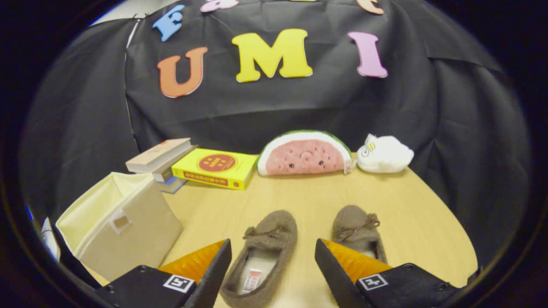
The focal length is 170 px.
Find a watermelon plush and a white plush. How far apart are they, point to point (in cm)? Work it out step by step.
Watermelon plush: at (305, 152), depth ≈ 50.1 cm
White plush: at (385, 155), depth ≈ 45.8 cm
Difference in the image plane ≈ 25.5 cm
Depth difference = 50.1 − 45.8 = 4.3 cm
Total distance = √(difference in the image plane² + depth difference²) = √(25.5² + 4.3²) = 25.9 cm
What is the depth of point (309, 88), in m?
0.70
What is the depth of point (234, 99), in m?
0.75
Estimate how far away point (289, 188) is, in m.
0.49
